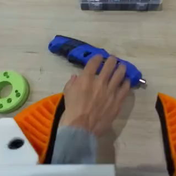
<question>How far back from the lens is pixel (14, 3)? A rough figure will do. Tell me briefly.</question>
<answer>Pixel (14, 3) has a depth from the camera of 19 in.</answer>
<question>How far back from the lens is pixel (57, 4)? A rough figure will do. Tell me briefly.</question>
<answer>Pixel (57, 4) has a depth from the camera of 18 in.</answer>
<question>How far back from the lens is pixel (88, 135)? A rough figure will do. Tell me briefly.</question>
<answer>Pixel (88, 135) has a depth from the camera of 11 in.</answer>
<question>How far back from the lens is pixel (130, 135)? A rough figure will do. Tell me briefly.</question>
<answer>Pixel (130, 135) has a depth from the camera of 16 in.</answer>
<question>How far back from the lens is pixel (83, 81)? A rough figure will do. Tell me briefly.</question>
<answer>Pixel (83, 81) has a depth from the camera of 12 in.</answer>
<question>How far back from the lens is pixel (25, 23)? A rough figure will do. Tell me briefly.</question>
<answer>Pixel (25, 23) has a depth from the camera of 18 in.</answer>
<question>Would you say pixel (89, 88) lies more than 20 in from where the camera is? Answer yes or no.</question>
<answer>no</answer>
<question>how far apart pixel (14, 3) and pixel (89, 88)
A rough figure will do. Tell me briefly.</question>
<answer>From pixel (14, 3) to pixel (89, 88) it is 12 in.</answer>
